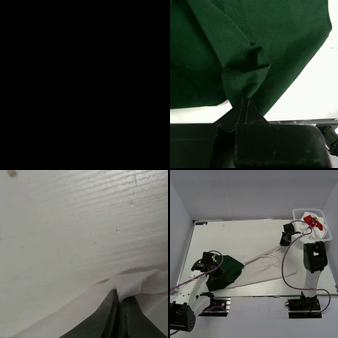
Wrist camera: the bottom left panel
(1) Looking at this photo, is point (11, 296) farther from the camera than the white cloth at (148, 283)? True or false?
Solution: true
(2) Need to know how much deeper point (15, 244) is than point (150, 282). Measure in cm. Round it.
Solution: 3
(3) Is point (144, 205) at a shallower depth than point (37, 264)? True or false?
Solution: true
